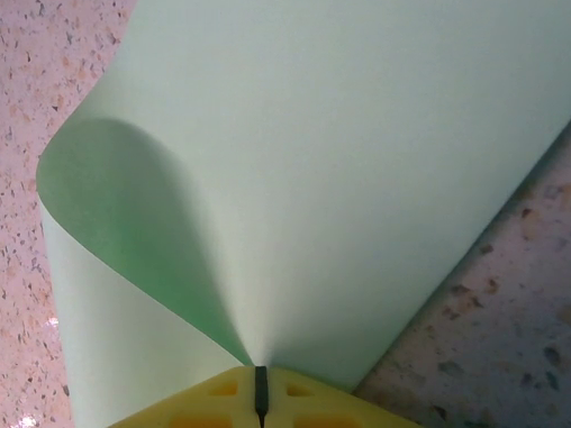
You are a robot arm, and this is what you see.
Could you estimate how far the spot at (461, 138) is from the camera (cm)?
7.0 cm
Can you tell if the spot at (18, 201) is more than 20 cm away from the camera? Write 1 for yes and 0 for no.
0
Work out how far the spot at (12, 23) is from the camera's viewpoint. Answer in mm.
138 mm
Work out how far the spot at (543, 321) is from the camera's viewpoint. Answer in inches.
2.6 in
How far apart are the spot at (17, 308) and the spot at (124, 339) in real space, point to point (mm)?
74 mm
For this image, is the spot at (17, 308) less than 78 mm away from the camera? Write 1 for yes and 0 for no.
0
